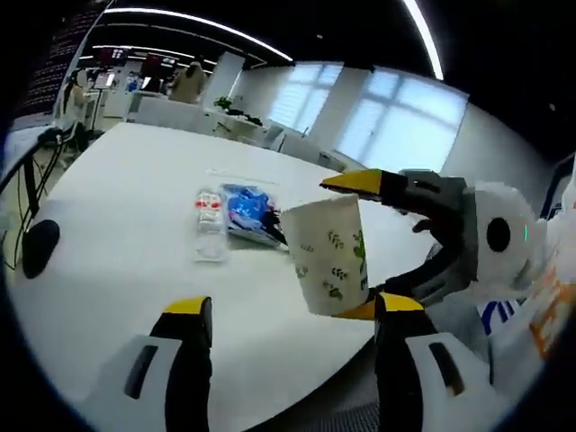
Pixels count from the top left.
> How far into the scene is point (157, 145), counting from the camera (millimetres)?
545 millimetres
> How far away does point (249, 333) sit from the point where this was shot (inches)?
7 inches
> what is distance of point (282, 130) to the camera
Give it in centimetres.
269 centimetres
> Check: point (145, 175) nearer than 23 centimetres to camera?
no
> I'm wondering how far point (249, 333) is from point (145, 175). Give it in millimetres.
430 millimetres
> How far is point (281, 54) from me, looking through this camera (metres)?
3.24 metres
